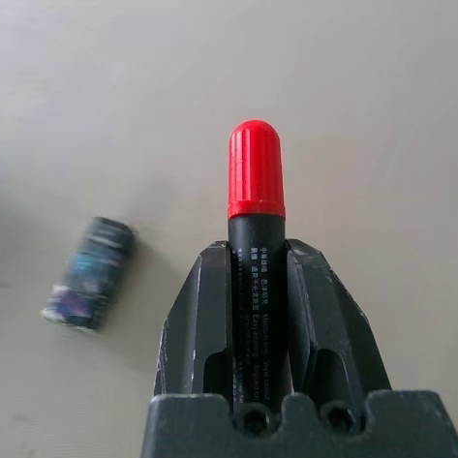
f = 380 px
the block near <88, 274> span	42 millimeters.
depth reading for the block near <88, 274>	139 millimeters.
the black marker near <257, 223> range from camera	110 millimeters.
